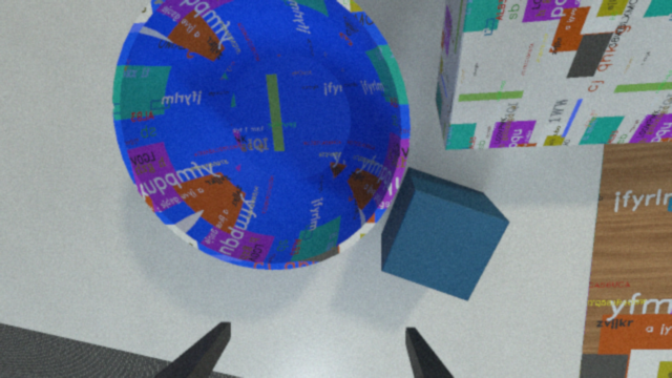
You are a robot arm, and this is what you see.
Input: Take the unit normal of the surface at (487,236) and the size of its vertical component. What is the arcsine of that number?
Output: 90 degrees
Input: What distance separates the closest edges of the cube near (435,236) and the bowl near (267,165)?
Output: 1 cm
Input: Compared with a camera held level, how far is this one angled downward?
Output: 71 degrees
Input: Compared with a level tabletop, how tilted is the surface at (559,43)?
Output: 31 degrees
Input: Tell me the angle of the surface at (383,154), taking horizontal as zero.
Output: 70 degrees
